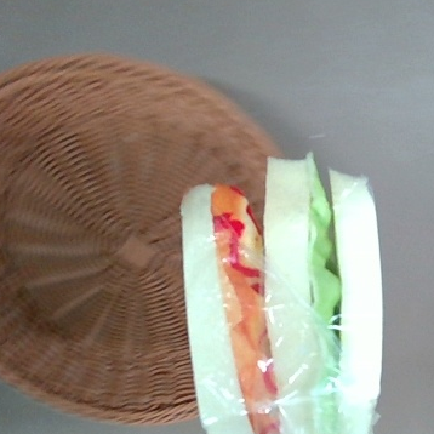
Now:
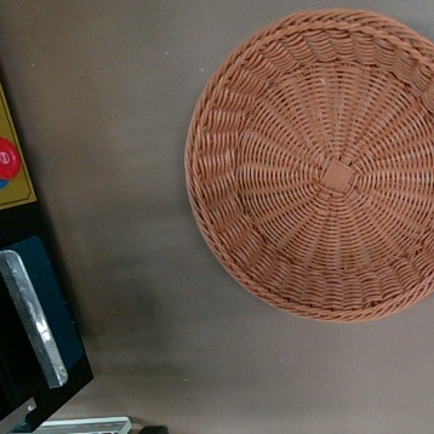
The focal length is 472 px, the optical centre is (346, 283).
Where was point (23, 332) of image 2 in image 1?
out of view
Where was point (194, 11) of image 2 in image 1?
out of view
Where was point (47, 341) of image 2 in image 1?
out of view
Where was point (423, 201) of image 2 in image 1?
hidden
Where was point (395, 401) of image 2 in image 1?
out of view
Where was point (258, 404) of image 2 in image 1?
out of view
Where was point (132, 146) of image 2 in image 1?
out of view
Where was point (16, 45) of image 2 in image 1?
out of view
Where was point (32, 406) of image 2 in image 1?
out of view
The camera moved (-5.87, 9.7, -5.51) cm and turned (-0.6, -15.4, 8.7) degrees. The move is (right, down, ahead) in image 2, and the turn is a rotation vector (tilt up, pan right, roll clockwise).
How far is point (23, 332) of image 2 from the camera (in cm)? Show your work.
Match in image 1: out of view, so can't triangulate
Depth by eye ~ 48.2 cm
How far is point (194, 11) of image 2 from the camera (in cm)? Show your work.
Match in image 1: out of view, so can't triangulate
Depth by eye ~ 45.4 cm
